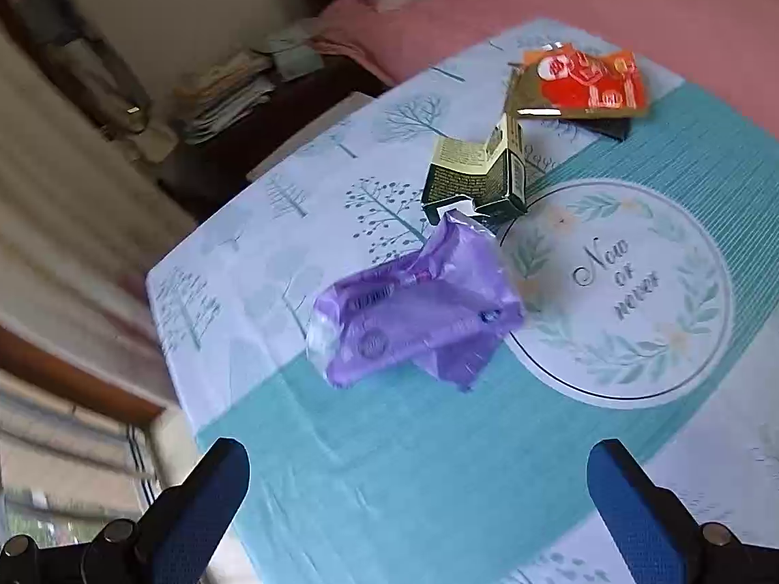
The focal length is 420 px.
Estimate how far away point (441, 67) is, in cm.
46.6
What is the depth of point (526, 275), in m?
0.31
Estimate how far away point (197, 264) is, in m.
0.41
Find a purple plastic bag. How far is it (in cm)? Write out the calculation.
Pixel: (439, 306)
Endpoints: (328, 381), (505, 270)
Size in pixels = √((505 - 328)² + (381 - 270)²) = 209 px
True size ≈ 13.7 cm
Distance = focal length × true size / size in pixels = 420 × 13.7 / 209 = 27.5 cm
